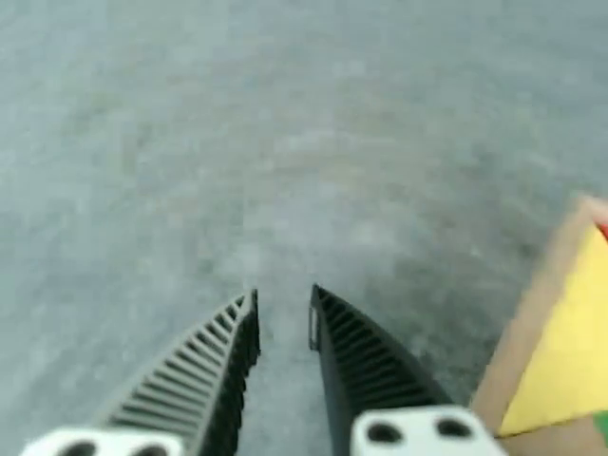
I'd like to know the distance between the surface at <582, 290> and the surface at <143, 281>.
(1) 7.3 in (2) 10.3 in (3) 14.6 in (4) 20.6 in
(1) 7.3 in
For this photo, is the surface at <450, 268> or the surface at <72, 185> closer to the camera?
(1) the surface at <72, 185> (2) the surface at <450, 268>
(2) the surface at <450, 268>
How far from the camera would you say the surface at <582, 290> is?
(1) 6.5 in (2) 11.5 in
(1) 6.5 in
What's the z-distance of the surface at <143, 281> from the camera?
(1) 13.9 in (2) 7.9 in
(2) 7.9 in
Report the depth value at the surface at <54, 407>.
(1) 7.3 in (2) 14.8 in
(1) 7.3 in
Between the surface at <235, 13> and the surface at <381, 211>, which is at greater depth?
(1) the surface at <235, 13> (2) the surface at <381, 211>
(1) the surface at <235, 13>
